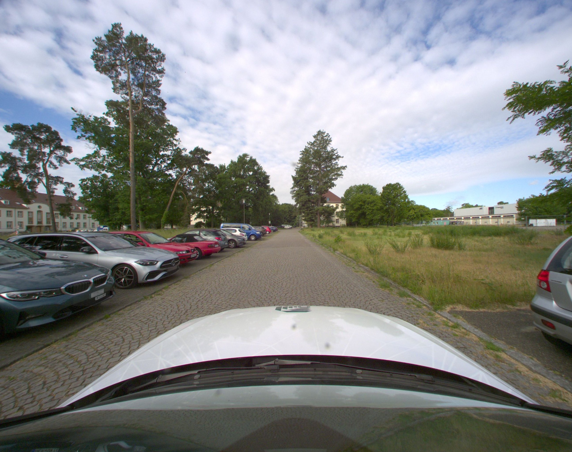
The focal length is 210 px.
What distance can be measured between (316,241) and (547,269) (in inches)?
753

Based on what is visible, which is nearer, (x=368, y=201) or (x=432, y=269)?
(x=432, y=269)

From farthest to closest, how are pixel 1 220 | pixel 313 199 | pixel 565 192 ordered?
1. pixel 1 220
2. pixel 313 199
3. pixel 565 192

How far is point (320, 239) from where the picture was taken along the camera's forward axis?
20958 mm

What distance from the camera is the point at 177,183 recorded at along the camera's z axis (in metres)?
46.2

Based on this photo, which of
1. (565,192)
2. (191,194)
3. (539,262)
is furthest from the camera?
(191,194)

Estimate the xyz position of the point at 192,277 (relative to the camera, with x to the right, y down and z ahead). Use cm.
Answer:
(-311, 168, 684)

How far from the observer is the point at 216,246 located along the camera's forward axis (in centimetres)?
1096

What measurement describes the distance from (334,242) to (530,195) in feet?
33.3

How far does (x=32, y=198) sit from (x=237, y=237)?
51.8 m

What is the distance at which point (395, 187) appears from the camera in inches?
2047

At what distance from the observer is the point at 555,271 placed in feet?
7.73

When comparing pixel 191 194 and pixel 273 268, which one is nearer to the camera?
pixel 273 268

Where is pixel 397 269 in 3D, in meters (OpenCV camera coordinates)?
(3.28, 1.36, 6.54)

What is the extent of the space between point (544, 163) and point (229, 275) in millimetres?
11095

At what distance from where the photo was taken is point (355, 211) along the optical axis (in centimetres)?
6924

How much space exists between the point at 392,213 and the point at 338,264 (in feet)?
170

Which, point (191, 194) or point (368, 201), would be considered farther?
point (368, 201)

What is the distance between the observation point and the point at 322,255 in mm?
10901

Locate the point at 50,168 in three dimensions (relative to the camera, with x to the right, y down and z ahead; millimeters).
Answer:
(-48228, -11094, 43148)

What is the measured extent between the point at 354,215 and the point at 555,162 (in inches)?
2573

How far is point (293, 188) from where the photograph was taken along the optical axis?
223ft

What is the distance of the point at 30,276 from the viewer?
10.7ft
